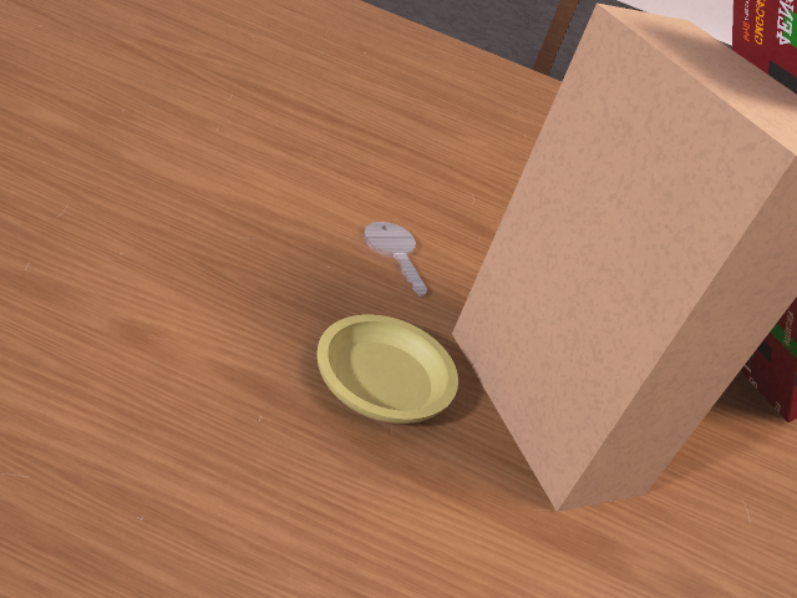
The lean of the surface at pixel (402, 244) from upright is 90 deg.
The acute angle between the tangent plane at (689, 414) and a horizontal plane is 90 deg.
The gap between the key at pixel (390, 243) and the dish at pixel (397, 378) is 34 mm.
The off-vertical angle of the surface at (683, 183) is 0 deg.
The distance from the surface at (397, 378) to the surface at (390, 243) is 92 mm.
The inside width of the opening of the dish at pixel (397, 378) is 48 mm.
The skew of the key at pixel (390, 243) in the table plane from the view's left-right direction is 51 deg.
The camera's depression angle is 36 deg.
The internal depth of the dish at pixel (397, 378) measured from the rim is 7 mm.
